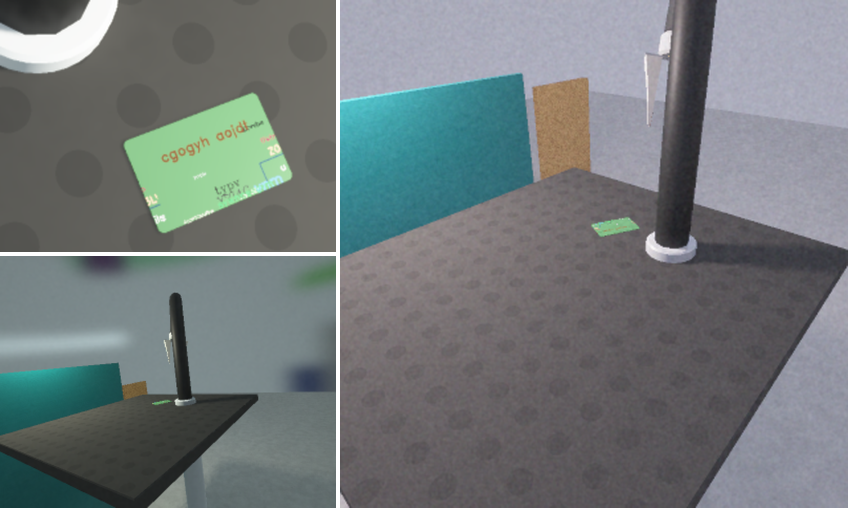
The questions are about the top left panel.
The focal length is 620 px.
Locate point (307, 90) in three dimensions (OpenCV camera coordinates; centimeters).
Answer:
(8.2, -2.1, 37.8)

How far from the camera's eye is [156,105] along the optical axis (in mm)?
348

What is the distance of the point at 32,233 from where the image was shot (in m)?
0.31

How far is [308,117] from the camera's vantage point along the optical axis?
1.227 feet

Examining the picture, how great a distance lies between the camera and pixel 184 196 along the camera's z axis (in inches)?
13.38

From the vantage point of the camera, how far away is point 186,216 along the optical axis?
0.34m

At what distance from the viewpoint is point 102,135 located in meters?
0.34

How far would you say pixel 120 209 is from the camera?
0.33 m

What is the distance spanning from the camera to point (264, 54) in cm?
37.5

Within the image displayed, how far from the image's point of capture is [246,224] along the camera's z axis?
34.8 cm
